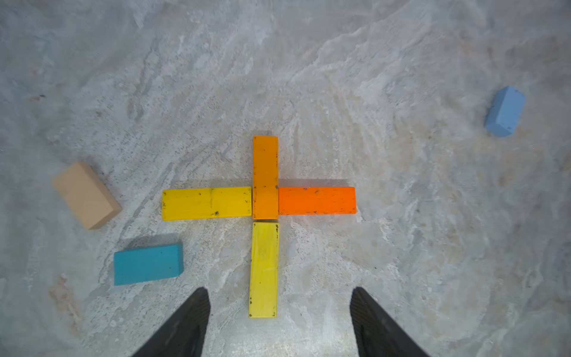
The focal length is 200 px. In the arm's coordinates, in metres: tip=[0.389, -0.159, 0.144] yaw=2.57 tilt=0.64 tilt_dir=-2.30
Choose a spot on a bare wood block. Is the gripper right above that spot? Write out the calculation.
Bare wood block: pixel (86, 195)
Going straight down, the gripper lands at: (269, 251)
Error right in the picture: about -0.178 m
Error up in the picture: about 0.053 m
Picture right, in the arm's axes = (cos(yaw), sin(yaw)) = (cos(2.57), sin(2.57)) = (-0.841, 0.541)
Picture up, in the arm's axes = (-sin(yaw), cos(yaw)) = (-0.541, -0.841)
Move = error right * picture right + error up * picture up = -0.178 * (-0.841, 0.541) + 0.053 * (-0.541, -0.841) = (0.121, -0.141) m
Target = tip + move = (0.389, -0.159) + (0.121, -0.141) = (0.510, -0.300) m
Length of the move = sqrt(0.121^2 + (-0.141)^2) = 0.186 m
Lined up (within 0.02 m)? 0.186 >= 0.02, so no
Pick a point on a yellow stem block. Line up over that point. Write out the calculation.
Yellow stem block: pixel (263, 268)
Going straight down, the gripper lands at: (269, 251)
Error right in the picture: about -0.006 m
Error up in the picture: about -0.016 m
Picture right, in the arm's axes = (cos(yaw), sin(yaw)) = (cos(2.57), sin(2.57)) = (-0.841, 0.541)
Picture up, in the arm's axes = (-sin(yaw), cos(yaw)) = (-0.541, -0.841)
Move = error right * picture right + error up * picture up = -0.006 * (-0.841, 0.541) + (-0.016) * (-0.541, -0.841) = (0.014, 0.010) m
Target = tip + move = (0.389, -0.159) + (0.014, 0.010) = (0.403, -0.149) m
Length of the move = sqrt(0.014^2 + 0.010^2) = 0.017 m
Lined up to begin with (within 0.02 m)? 0.017 < 0.02, so yes
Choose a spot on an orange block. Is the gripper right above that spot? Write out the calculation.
Orange block: pixel (317, 200)
Going straight down, the gripper lands at: (269, 251)
Error right in the picture: about 0.053 m
Error up in the picture: about 0.049 m
Picture right, in the arm's axes = (cos(yaw), sin(yaw)) = (cos(2.57), sin(2.57)) = (-0.841, 0.541)
Picture up, in the arm's axes = (-sin(yaw), cos(yaw)) = (-0.541, -0.841)
Move = error right * picture right + error up * picture up = 0.053 * (-0.841, 0.541) + 0.049 * (-0.541, -0.841) = (-0.071, -0.013) m
Target = tip + move = (0.389, -0.159) + (-0.071, -0.013) = (0.318, -0.172) m
Length of the move = sqrt((-0.071)^2 + (-0.013)^2) = 0.072 m
Lined up (within 0.02 m)? 0.072 >= 0.02, so no
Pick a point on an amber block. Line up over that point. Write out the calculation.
Amber block: pixel (265, 177)
Going straight down, the gripper lands at: (269, 251)
Error right in the picture: about -0.005 m
Error up in the picture: about 0.073 m
Picture right, in the arm's axes = (cos(yaw), sin(yaw)) = (cos(2.57), sin(2.57)) = (-0.841, 0.541)
Picture up, in the arm's axes = (-sin(yaw), cos(yaw)) = (-0.541, -0.841)
Move = error right * picture right + error up * picture up = -0.005 * (-0.841, 0.541) + 0.073 * (-0.541, -0.841) = (-0.035, -0.064) m
Target = tip + move = (0.389, -0.159) + (-0.035, -0.064) = (0.354, -0.223) m
Length of the move = sqrt((-0.035)^2 + (-0.064)^2) = 0.073 m
Lined up to begin with (within 0.02 m)? 0.073 >= 0.02, so no
